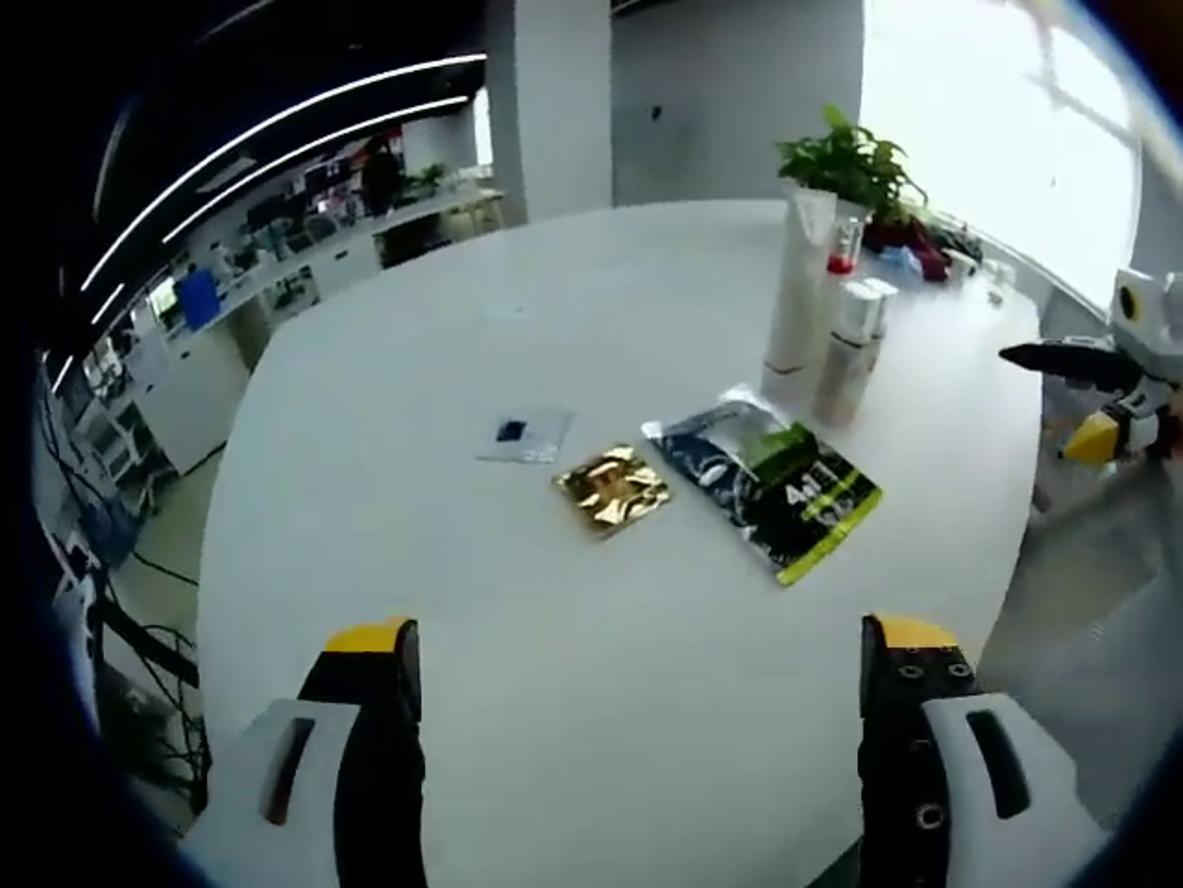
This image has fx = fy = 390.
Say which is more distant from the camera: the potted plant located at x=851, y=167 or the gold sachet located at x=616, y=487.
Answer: The potted plant.
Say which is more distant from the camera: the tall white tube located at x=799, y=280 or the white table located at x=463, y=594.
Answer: The tall white tube.
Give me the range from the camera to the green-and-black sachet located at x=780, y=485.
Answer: 26.0 cm.
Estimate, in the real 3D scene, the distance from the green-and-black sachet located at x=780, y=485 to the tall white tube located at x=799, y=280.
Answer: 15.2 cm.
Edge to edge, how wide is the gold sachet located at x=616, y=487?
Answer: 5.7 cm.
